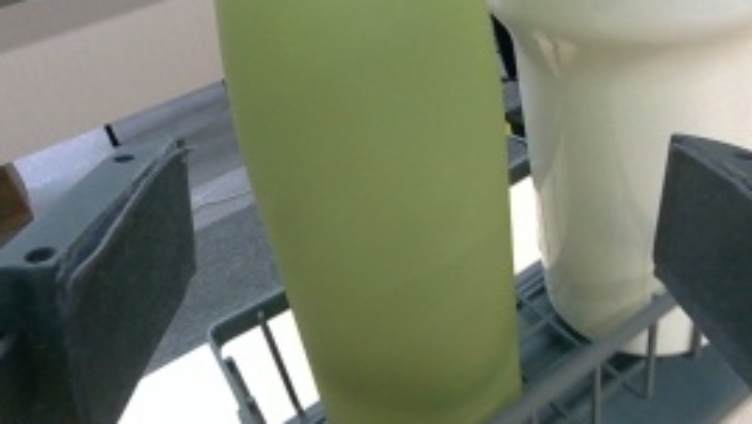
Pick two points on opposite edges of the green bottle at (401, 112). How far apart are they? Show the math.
Actual span ~ 5.8 cm
Endpoints: (241, 135), (499, 99)
Span in pixels = sqrt((499 - 241)**2 + (135 - 99)**2) = 260 px
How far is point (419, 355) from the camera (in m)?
0.15
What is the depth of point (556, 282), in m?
0.24
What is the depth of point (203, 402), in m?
0.32
